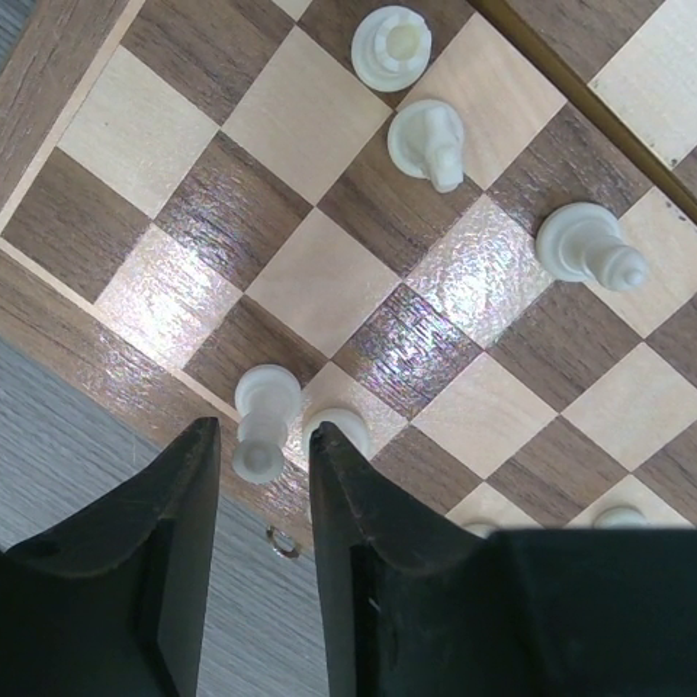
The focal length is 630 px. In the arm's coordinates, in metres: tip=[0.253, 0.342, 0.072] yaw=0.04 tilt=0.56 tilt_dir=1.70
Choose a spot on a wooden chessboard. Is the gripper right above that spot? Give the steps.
Wooden chessboard: at (179, 228)
Going straight down, the gripper lands at: (259, 432)
Offset right in the picture ~ -0.023 m
Offset up in the picture ~ 0.044 m
Picture right, in the arm's axes = (cos(yaw), sin(yaw)) = (cos(0.04), sin(0.04)) = (0.999, 0.040)
Picture up, in the arm's axes = (-sin(yaw), cos(yaw)) = (-0.040, 0.999)
Move = offset right * picture right + offset up * picture up = -0.023 * (0.999, 0.040) + 0.044 * (-0.040, 0.999) = (-0.025, 0.043) m
New position = tip + move = (0.253, 0.342) + (-0.025, 0.043) = (0.228, 0.385) m
Length of the move = sqrt((-0.025)**2 + 0.043**2) = 0.050 m
Lined up (within 0.02 m)? 0.050 >= 0.02, so no
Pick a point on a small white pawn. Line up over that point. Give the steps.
Small white pawn: at (585, 253)
Going straight down, the gripper lands at: (259, 432)
Offset right in the picture ~ 0.075 m
Offset up in the picture ~ 0.041 m
Picture right, in the arm's axes = (cos(yaw), sin(yaw)) = (cos(0.04), sin(0.04)) = (0.999, 0.040)
Picture up, in the arm's axes = (-sin(yaw), cos(yaw)) = (-0.040, 0.999)
Move = offset right * picture right + offset up * picture up = 0.075 * (0.999, 0.040) + 0.041 * (-0.040, 0.999) = (0.073, 0.044) m
New position = tip + move = (0.253, 0.342) + (0.073, 0.044) = (0.326, 0.386) m
Length of the move = sqrt(0.073**2 + 0.044**2) = 0.085 m
Lined up before moving (within 0.02 m)? 0.085 >= 0.02, so no
